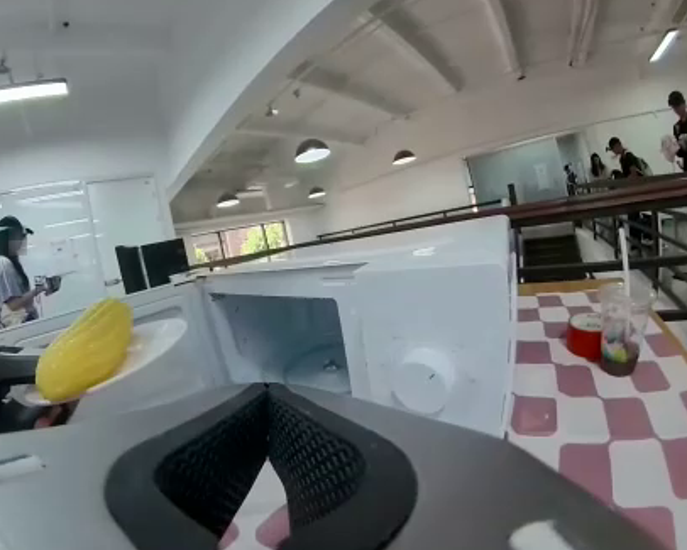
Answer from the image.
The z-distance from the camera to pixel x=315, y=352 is 51.1 centimetres.
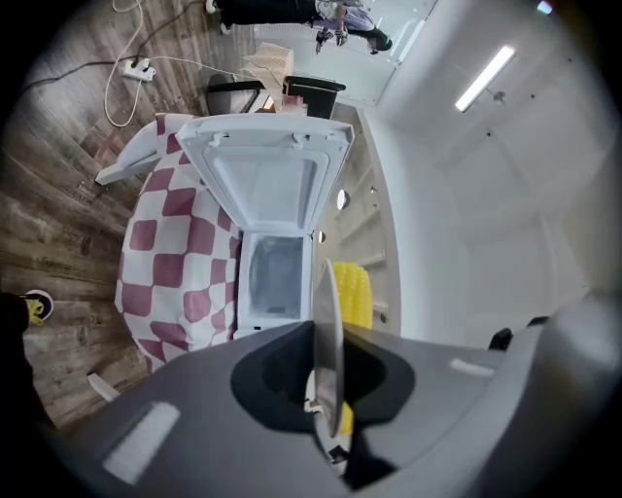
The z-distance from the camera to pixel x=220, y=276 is 34.6 centimetres.
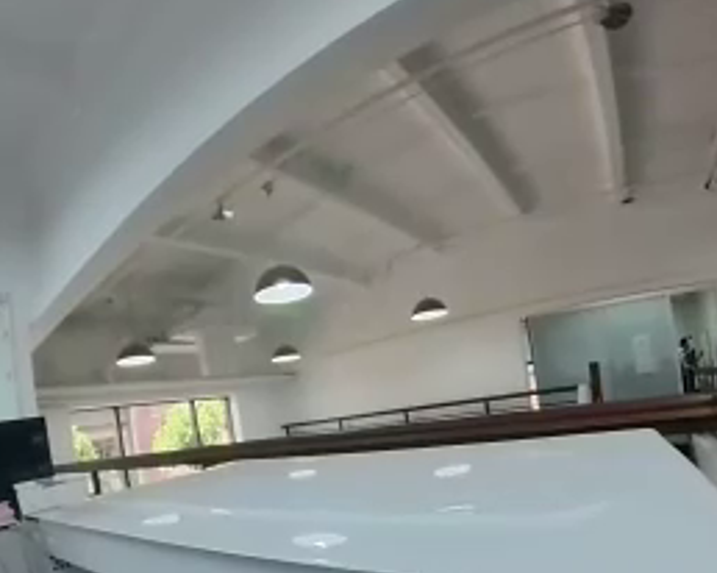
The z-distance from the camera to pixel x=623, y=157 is 463.8 centimetres.
